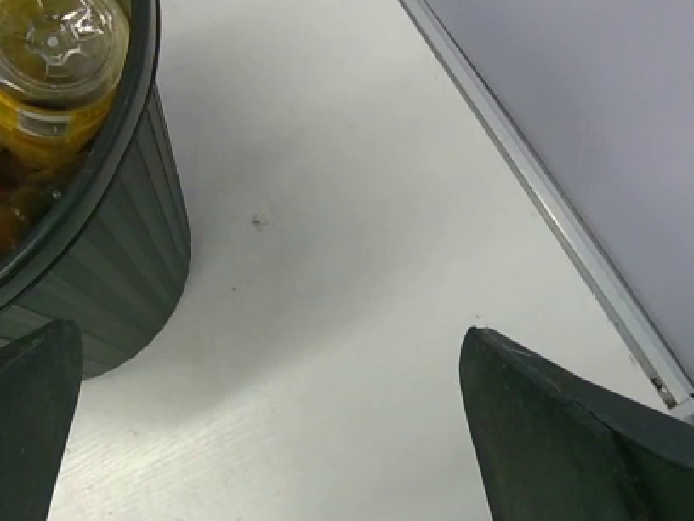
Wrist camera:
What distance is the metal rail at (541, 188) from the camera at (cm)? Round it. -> About 50cm from the camera.
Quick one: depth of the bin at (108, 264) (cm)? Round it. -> The depth is 26cm.
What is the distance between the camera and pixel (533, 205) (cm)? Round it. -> Somewhere near 49cm.
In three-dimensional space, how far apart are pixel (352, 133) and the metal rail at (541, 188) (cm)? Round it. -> approx 14cm
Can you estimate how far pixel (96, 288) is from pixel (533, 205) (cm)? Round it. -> About 33cm apart.
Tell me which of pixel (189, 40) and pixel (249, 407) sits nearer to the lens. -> I'd say pixel (249, 407).
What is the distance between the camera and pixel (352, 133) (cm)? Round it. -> About 49cm.
